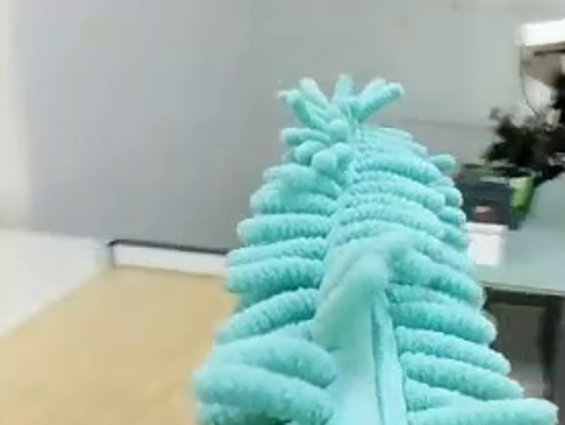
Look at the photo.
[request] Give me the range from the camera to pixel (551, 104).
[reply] Roughly 674 millimeters
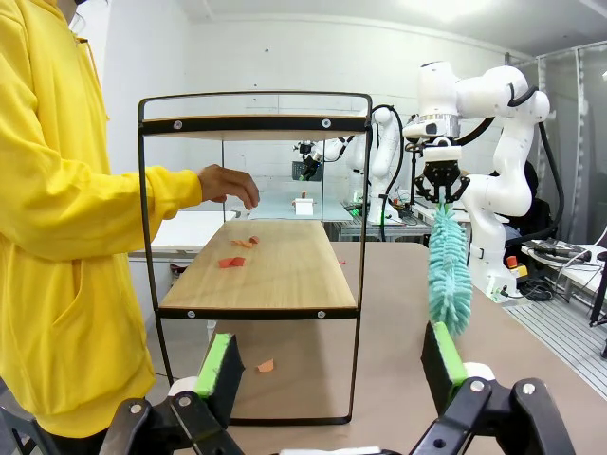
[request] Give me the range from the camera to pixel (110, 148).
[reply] Roughly 1724 millimeters
